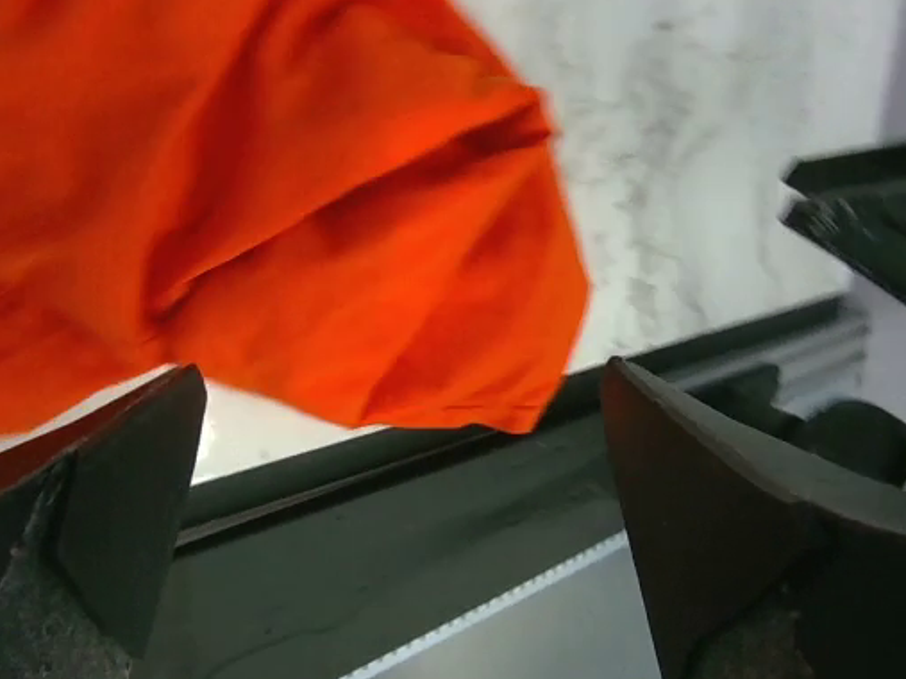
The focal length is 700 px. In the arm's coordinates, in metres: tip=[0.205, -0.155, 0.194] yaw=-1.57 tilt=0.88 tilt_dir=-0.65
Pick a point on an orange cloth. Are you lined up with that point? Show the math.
Orange cloth: at (159, 111)
Spot straight below the gripper: (174, 276)
Offset right in the picture ≈ -0.003 m
Offset up in the picture ≈ 0.061 m
Picture right, in the arm's axes = (cos(yaw), sin(yaw)) = (cos(-1.57), sin(-1.57)) = (0.001, -1.000)
Picture up, in the arm's axes = (-sin(yaw), cos(yaw)) = (1.000, 0.001)
Move = offset right * picture right + offset up * picture up = -0.003 * (0.001, -1.000) + 0.061 * (1.000, 0.001) = (0.061, 0.003) m
Target = tip + move = (0.205, -0.155) + (0.061, 0.003) = (0.266, -0.152) m
Distance to move = sqrt(0.061^2 + 0.003^2) = 0.061 m
Lined up (within 0.02 m)? 0.061 >= 0.02, so no
